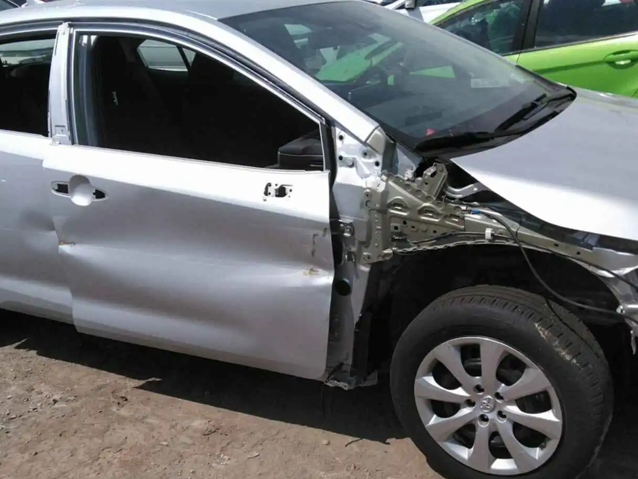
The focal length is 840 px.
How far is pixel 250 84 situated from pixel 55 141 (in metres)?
0.98

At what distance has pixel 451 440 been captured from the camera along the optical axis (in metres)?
3.10

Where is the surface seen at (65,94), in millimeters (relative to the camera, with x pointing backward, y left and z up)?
(-3731, 1098, 625)

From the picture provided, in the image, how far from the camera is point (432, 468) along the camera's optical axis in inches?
128

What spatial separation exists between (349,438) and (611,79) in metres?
3.70

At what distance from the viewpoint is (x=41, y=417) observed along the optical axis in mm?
3929

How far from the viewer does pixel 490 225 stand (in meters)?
2.86

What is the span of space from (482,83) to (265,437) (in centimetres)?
185

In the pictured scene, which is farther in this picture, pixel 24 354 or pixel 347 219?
pixel 24 354

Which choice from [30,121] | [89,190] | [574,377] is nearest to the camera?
[574,377]

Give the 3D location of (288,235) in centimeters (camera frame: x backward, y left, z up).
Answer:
(-316, 11, 1)

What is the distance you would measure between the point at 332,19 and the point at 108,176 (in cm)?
125

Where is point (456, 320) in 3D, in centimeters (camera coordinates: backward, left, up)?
(-292, -48, -28)

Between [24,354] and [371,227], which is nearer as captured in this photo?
[371,227]

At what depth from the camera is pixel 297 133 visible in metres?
4.18

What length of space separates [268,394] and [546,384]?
5.08ft

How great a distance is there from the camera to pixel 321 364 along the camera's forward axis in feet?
10.6

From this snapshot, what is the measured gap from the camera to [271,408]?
151 inches

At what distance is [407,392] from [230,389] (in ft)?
3.95

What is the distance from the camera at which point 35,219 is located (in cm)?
384

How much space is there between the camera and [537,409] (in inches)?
115

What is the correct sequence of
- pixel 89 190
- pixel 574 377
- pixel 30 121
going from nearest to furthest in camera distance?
pixel 574 377 < pixel 89 190 < pixel 30 121

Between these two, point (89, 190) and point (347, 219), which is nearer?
point (347, 219)
